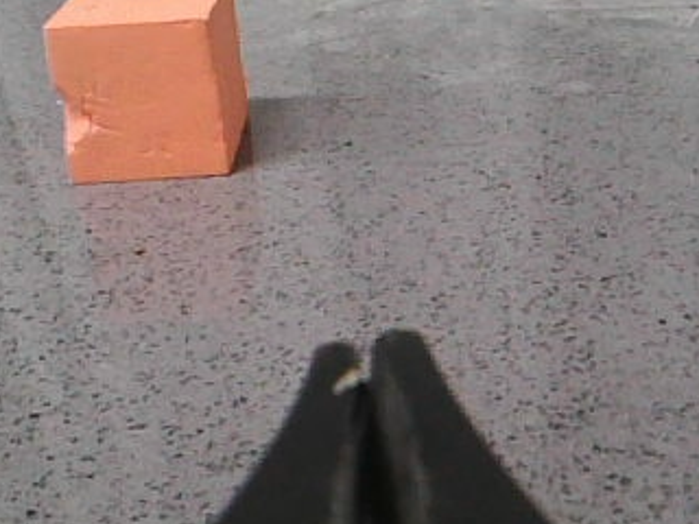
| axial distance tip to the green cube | no green cube visible |
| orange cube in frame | 1 |
